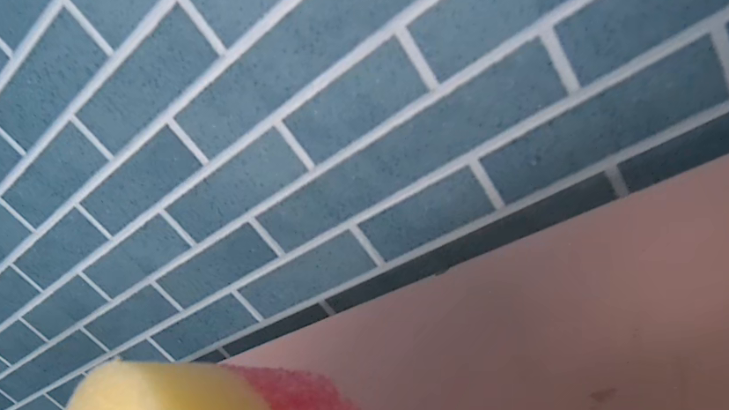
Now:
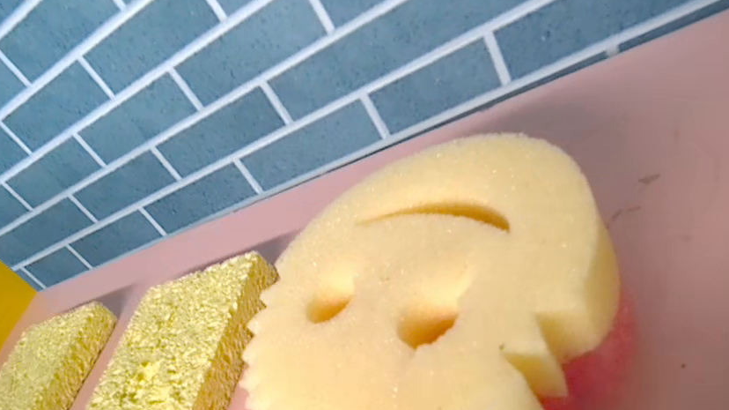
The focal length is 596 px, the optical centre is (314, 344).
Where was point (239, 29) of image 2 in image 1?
[222, 171]
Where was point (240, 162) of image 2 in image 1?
[238, 293]
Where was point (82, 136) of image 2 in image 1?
[86, 274]
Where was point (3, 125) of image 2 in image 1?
[14, 267]
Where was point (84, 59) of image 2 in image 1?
[81, 206]
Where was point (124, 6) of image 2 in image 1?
[112, 157]
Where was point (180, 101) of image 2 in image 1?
[173, 239]
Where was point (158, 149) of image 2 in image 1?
[158, 283]
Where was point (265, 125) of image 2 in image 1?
[258, 258]
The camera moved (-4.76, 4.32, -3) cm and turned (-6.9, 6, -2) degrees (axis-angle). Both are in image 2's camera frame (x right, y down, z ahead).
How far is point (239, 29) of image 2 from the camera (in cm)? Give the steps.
In image 1: (222, 171)
Lens distortion: small, but non-square pixels can throw off triangulation
Depth by eye ≈ 41.2 cm
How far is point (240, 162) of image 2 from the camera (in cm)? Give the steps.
In image 1: (238, 293)
Lens distortion: small, but non-square pixels can throw off triangulation
Depth by eye ≈ 50.0 cm
